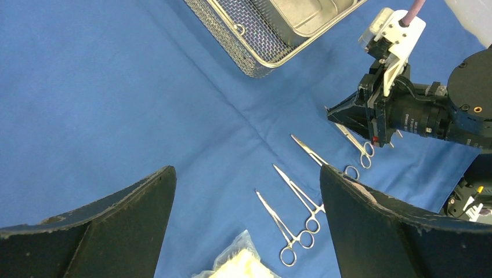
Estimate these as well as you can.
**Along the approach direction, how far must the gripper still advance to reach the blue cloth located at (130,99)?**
7.0 in

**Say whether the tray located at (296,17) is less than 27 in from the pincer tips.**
Yes

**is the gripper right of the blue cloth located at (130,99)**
Yes

